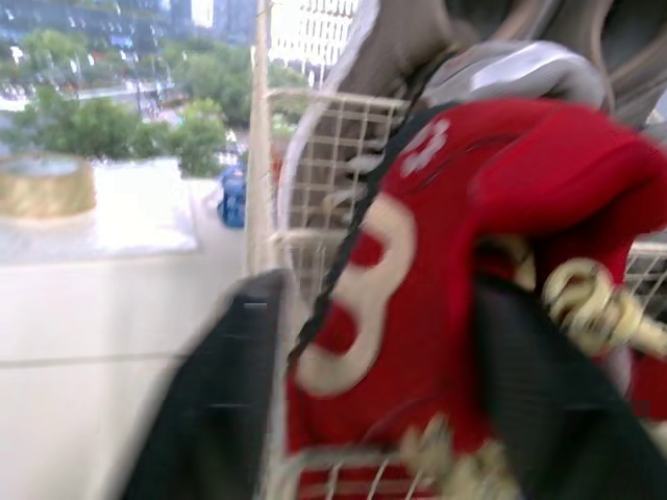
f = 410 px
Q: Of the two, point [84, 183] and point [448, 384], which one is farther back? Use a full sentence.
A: Of point [84, 183] and point [448, 384], the more remote from the camera is point [84, 183].
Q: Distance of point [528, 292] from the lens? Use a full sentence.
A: Seen from the camera, point [528, 292] lies at a depth of 8.7 cm.
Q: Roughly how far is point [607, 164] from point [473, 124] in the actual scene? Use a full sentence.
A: Between point [607, 164] and point [473, 124], the distance is 3.4 cm.
